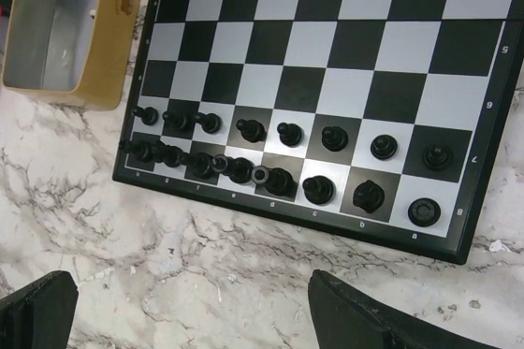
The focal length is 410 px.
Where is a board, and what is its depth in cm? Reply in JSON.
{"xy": [374, 67], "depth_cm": 26.3}
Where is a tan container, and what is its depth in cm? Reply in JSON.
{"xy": [68, 35], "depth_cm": 42.5}
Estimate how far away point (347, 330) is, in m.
0.11
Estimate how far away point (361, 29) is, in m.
0.27
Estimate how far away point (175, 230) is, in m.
0.36
